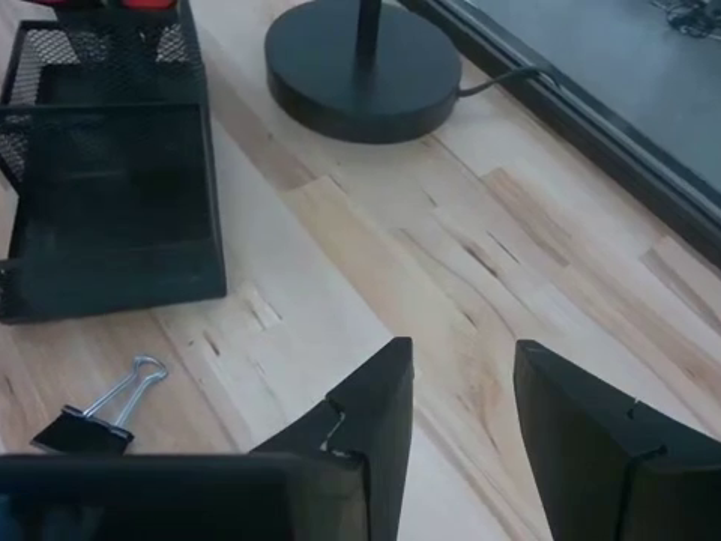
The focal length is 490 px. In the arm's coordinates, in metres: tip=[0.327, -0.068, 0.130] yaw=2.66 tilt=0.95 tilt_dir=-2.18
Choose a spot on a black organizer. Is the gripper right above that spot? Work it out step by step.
Black organizer: pixel (98, 122)
Where the gripper would land: (386, 481)
Gap right in the picture ≈ -0.175 m
Gap up in the picture ≈ 0.173 m
Picture right, in the arm's axes = (cos(yaw), sin(yaw)) = (cos(2.66), sin(2.66)) = (-0.886, 0.463)
Picture up, in the arm's axes = (-sin(yaw), cos(yaw)) = (-0.463, -0.886)
Move = gap right × picture right + gap up × picture up = -0.175 × (-0.886, 0.463) + 0.173 × (-0.463, -0.886) = (0.075, -0.234) m
New position = tip + move = (0.327, -0.068) + (0.075, -0.234) = (0.402, -0.302) m
Length of the move = √(0.075² + (-0.234)²) = 0.246 m
Lined up (within 0.02 m)? 0.246 ≥ 0.02, so no
